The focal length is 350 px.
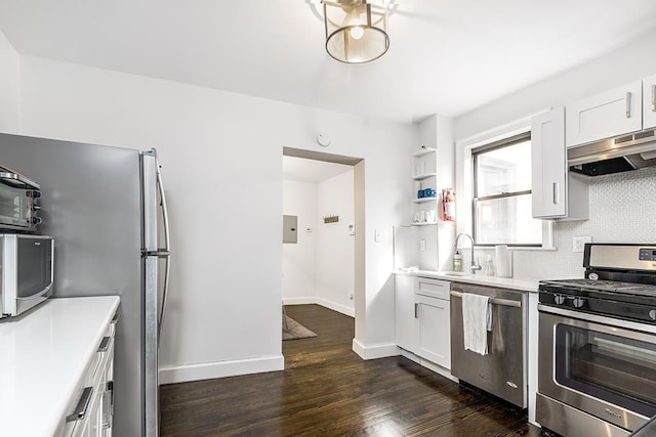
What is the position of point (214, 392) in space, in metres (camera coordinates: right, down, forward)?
(-0.88, 1.36, 2.70)

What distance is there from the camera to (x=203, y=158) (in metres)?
3.06

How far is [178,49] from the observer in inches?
97.7

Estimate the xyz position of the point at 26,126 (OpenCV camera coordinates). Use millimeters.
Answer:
(-2216, -677, 2545)

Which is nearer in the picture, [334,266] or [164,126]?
[164,126]

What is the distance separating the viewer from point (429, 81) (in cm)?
295

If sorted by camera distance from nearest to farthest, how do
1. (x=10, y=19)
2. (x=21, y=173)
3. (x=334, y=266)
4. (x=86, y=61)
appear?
(x=21, y=173)
(x=10, y=19)
(x=86, y=61)
(x=334, y=266)

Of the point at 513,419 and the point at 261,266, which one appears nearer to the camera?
the point at 513,419

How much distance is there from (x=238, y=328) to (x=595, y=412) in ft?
8.45

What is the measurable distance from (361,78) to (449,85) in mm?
794

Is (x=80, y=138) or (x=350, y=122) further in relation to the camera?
(x=350, y=122)

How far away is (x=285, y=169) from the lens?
19.1ft

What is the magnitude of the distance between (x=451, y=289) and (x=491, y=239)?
0.88 m

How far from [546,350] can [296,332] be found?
301cm

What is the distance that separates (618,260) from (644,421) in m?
1.01

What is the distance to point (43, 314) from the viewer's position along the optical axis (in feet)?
4.71

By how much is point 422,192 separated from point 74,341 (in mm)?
3296

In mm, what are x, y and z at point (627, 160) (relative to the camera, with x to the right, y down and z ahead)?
(1936, -377, 2238)

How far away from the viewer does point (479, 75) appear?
284cm

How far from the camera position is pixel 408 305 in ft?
11.6

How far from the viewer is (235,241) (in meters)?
3.15

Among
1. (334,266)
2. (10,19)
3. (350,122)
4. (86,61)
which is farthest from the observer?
(334,266)

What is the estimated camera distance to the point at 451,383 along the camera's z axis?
9.61ft
